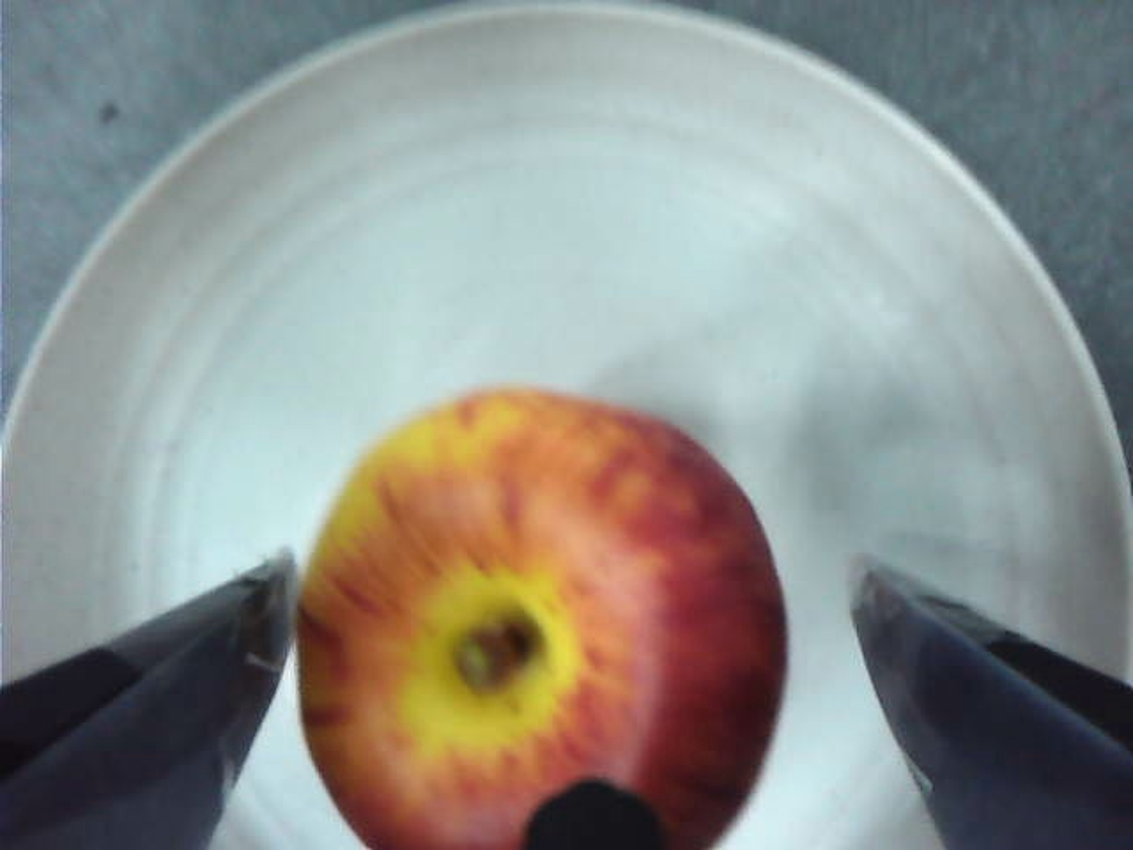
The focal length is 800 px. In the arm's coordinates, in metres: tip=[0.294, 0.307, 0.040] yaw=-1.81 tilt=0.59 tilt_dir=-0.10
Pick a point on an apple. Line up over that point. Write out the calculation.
Apple: at (540, 613)
Where the gripper would land: (579, 576)
Gap right in the picture ≈ -0.001 m
Gap up in the picture ≈ -0.005 m
Picture right, in the arm's axes = (cos(yaw), sin(yaw)) = (cos(-1.81), sin(-1.81)) = (-0.237, -0.972)
Picture up, in the arm's axes = (-sin(yaw), cos(yaw)) = (0.972, -0.237)
Move = gap right × picture right + gap up × picture up = -0.001 × (-0.237, -0.972) + (-0.005) × (0.972, -0.237) = (-0.005, 0.002) m
Goal = tip + move = (0.294, 0.307) + (-0.005, 0.002) = (0.289, 0.309) m
Length of the move = √((-0.005)² + 0.002²) = 0.005 m
Lined up already (within 0.02 m)? 0.005 < 0.02, so yes
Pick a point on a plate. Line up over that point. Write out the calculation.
Plate: at (620, 231)
Where the gripper would land: (579, 576)
Gap right in the picture ≈ 0.007 m
Gap up in the picture ≈ 0.074 m
Picture right, in the arm's axes = (cos(yaw), sin(yaw)) = (cos(-1.81), sin(-1.81)) = (-0.237, -0.972)
Picture up, in the arm's axes = (-sin(yaw), cos(yaw)) = (0.972, -0.237)
Move = gap right × picture right + gap up × picture up = 0.007 × (-0.237, -0.972) + 0.074 × (0.972, -0.237) = (0.070, -0.024) m
Goal = tip + move = (0.294, 0.307) + (0.070, -0.024) = (0.364, 0.283) m
Length of the move = √(0.070² + (-0.024)²) = 0.074 m
Lined up already (within 0.02 m)? 0.074 ≥ 0.02, so no
